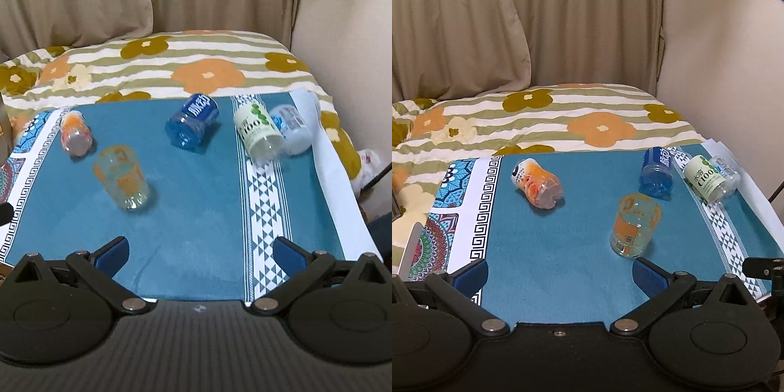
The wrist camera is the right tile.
[request] Checking: how far is the teal cloth at (565, 241) from my camera right now? A rough figure will do. Answer in a sentence.
[reply] The distance between the lens and the teal cloth at (565, 241) is 34 centimeters.
[request] How much length does the orange cup at (539, 187) have? A rough figure will do. Answer in a sentence.
[reply] The longest measurement of the orange cup at (539, 187) is around 10 centimeters.
[request] which is deeper the flowered striped blanket at (534, 118) or the blue cup at (656, 174)
Answer in a sentence.
[reply] Seen from the camera, of the flowered striped blanket at (534, 118) and the blue cup at (656, 174) the further one is the flowered striped blanket.
